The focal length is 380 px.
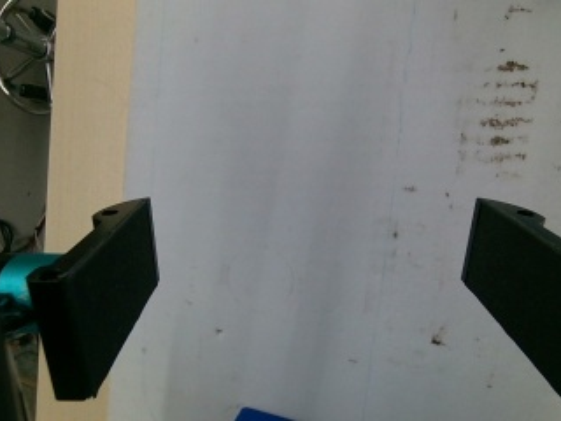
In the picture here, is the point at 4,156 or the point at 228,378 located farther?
the point at 4,156

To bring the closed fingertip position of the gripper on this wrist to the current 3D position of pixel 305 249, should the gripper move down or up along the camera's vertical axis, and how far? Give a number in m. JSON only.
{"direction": "down", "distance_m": 0.021}

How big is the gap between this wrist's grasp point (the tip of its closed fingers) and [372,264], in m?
0.157

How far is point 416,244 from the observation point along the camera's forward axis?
250 millimetres

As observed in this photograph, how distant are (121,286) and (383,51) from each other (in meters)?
0.227

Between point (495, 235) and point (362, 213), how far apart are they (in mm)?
162

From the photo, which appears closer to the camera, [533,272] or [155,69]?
[533,272]

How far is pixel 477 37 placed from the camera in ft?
0.767

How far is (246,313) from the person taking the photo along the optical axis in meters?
0.281

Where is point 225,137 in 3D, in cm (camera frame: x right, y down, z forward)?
(-4.0, -5.3, 27.6)

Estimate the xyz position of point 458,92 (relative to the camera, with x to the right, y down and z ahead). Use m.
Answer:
(0.112, -0.074, 0.238)

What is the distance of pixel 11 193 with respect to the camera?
45.38 inches

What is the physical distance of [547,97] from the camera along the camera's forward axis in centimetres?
22.7

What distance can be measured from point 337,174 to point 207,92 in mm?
112

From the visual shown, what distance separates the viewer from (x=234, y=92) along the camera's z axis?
0.893 ft

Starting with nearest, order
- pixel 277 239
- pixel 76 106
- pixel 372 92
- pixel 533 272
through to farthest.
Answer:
pixel 533 272 → pixel 372 92 → pixel 277 239 → pixel 76 106

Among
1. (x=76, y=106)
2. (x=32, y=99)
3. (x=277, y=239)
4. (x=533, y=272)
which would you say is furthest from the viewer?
(x=32, y=99)

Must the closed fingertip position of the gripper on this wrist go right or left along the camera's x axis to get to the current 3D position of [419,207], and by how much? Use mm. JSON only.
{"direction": "right", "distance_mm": 81}

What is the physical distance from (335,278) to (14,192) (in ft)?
4.053

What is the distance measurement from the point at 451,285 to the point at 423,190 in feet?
0.210

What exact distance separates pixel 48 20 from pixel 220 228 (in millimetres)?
1076

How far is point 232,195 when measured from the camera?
278 mm

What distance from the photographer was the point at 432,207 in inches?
9.69

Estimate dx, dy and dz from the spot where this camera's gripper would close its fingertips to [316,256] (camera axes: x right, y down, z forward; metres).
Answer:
(0.016, 0.026, 0.154)

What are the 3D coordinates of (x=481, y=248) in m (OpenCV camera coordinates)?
(0.054, 0.010, 0.103)

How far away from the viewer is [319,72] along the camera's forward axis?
257 mm

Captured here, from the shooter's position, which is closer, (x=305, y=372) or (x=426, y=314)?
(x=426, y=314)
